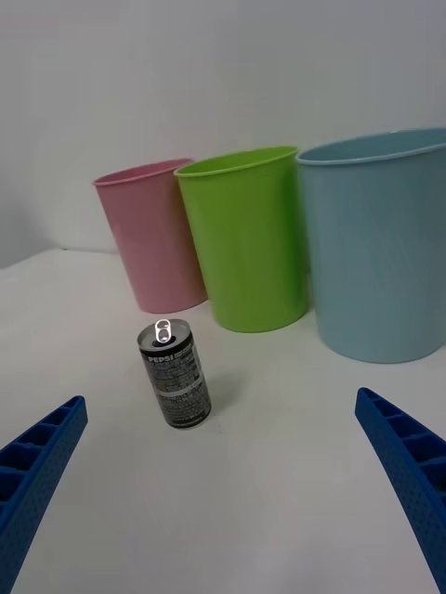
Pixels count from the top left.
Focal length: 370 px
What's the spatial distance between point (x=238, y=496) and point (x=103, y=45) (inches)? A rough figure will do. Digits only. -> 29
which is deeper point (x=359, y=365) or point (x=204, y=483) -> point (x=359, y=365)
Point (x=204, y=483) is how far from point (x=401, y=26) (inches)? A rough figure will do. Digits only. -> 22
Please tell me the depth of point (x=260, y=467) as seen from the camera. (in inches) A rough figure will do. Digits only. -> 13
